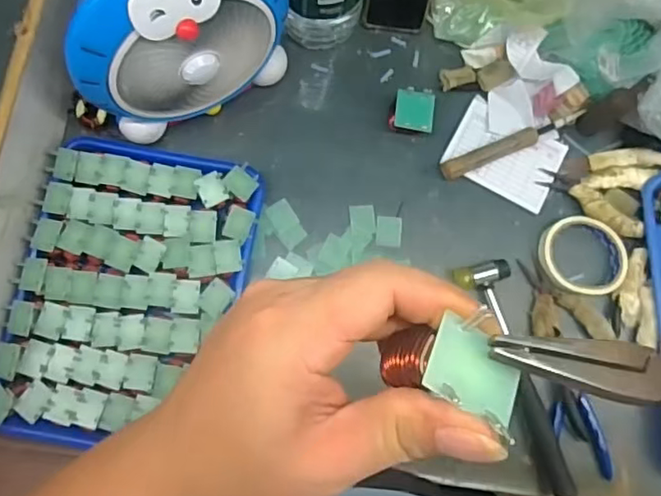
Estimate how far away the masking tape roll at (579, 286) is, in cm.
68.3
